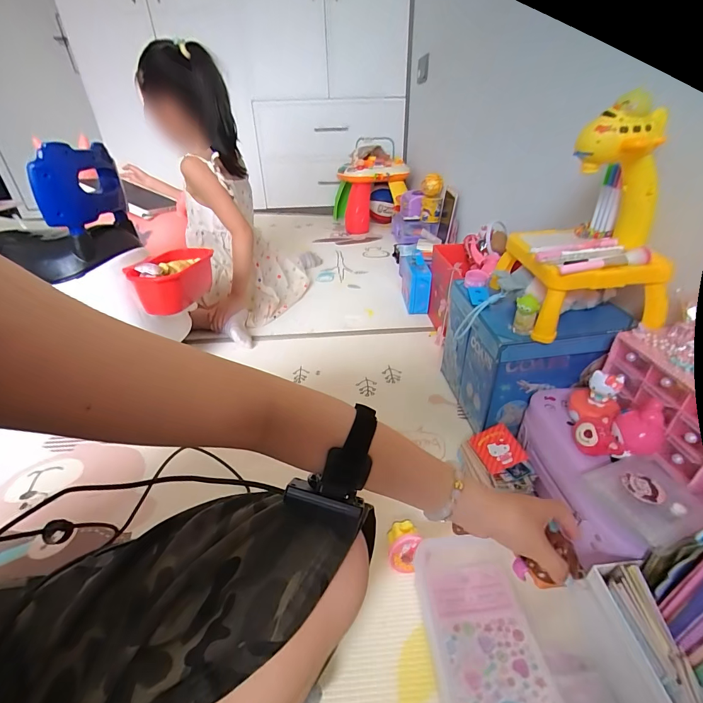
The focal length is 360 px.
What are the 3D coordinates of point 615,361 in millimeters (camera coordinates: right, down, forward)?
(372, 14, 501)

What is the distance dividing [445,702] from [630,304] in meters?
0.621

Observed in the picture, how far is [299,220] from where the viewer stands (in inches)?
87.86

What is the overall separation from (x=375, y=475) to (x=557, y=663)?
305mm

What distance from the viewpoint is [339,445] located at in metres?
0.282

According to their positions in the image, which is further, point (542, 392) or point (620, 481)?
point (542, 392)

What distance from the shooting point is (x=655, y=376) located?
45.9cm

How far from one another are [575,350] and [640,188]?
0.231 m

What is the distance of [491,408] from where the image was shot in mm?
597

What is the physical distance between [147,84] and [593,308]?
1213 mm

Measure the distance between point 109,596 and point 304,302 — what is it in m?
0.958

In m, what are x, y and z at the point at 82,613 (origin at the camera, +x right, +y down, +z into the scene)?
(-0.219, 0.213, 0.290)

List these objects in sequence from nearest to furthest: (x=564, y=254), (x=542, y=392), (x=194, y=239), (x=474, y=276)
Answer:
(x=564, y=254), (x=542, y=392), (x=474, y=276), (x=194, y=239)

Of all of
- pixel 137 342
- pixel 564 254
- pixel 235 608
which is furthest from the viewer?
pixel 564 254

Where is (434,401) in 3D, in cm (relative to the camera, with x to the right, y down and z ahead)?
(17.5, 10.5, 74.4)

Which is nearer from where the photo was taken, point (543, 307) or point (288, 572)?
point (288, 572)

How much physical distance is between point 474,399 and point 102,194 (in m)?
0.804

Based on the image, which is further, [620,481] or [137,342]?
[620,481]

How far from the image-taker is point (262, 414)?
9.99 inches

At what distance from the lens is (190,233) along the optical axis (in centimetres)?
106.9

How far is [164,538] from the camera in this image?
34.6 cm

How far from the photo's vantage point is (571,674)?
14.22 inches

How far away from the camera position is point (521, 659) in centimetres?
37.2
